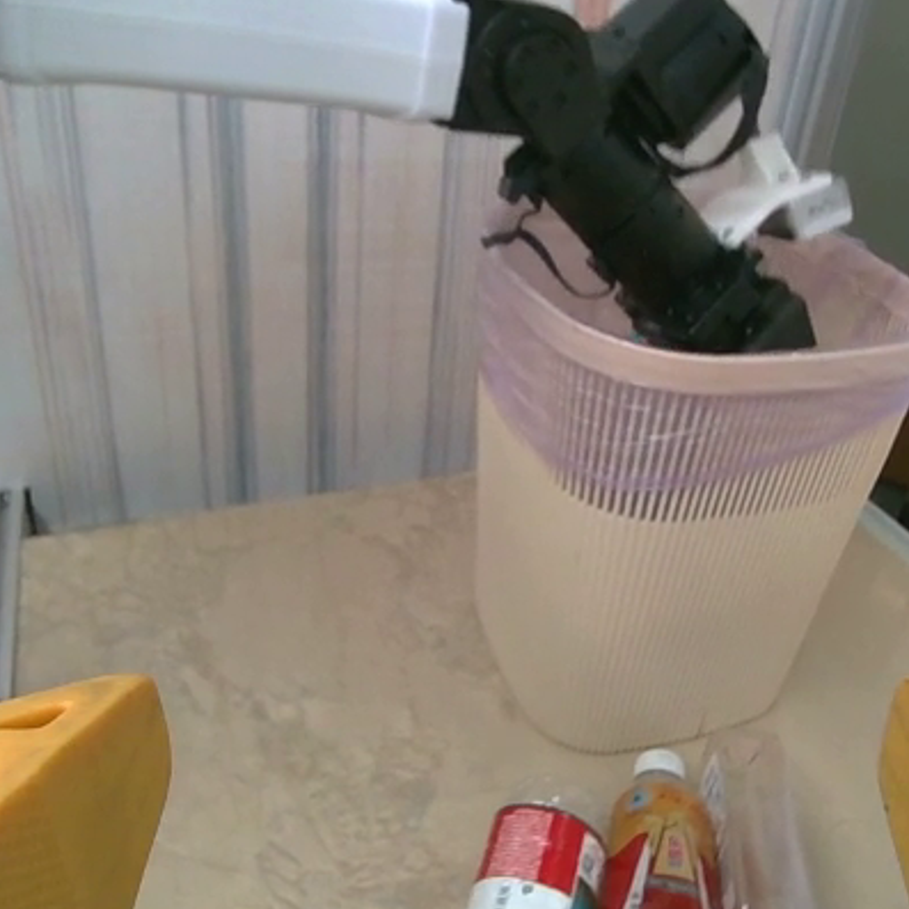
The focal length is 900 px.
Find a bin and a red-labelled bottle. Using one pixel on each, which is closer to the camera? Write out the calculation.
Bin: at (688, 536), depth ≈ 49.1 cm
Red-labelled bottle: at (536, 878), depth ≈ 43.3 cm
Compare the depths: 43.3 < 49.1
Answer: red-labelled bottle
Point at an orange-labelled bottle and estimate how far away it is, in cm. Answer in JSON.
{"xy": [658, 866], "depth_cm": 45.1}
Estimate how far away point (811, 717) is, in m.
0.629
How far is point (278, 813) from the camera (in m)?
0.521
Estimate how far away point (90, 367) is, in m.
0.735
